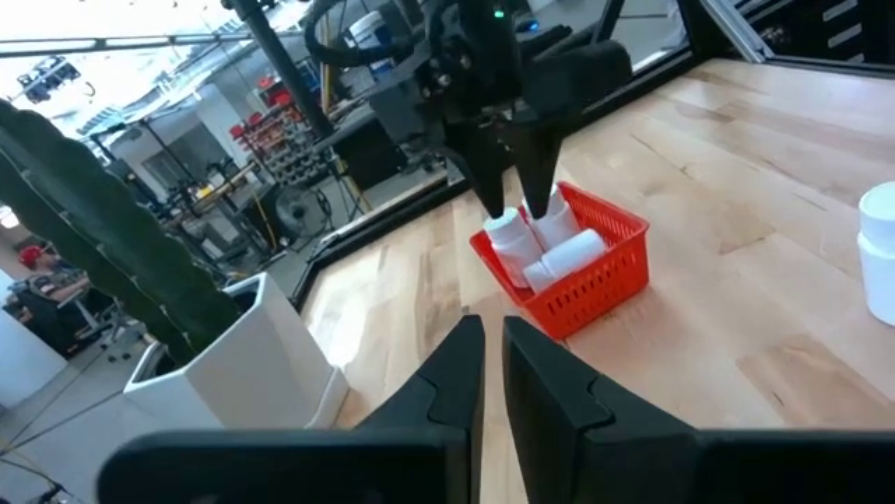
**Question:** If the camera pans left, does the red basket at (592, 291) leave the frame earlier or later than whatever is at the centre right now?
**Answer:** earlier

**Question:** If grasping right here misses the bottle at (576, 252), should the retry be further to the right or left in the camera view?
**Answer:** right

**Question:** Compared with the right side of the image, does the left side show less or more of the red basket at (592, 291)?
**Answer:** less

